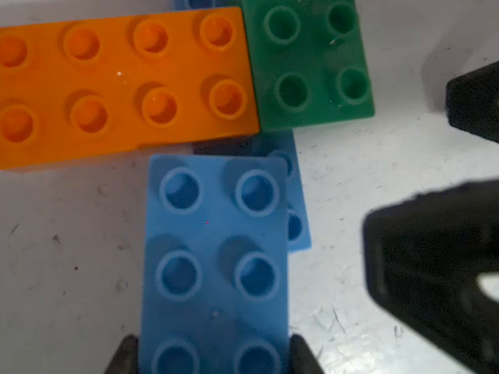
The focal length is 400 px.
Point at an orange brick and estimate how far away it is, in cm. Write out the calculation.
Location: (116, 84)
Endpoints: (111, 17), (125, 151)
Apparent size = sqrt((125 - 111)**2 + (151 - 17)**2) = 135 px
Actual size ~ 3.1 cm
Distance = focal length * actual size / apparent size = 400 * 3.1 / 135 = 9.2 cm
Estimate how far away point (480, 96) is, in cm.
13.2
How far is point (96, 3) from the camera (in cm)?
13.6
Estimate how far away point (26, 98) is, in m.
0.092
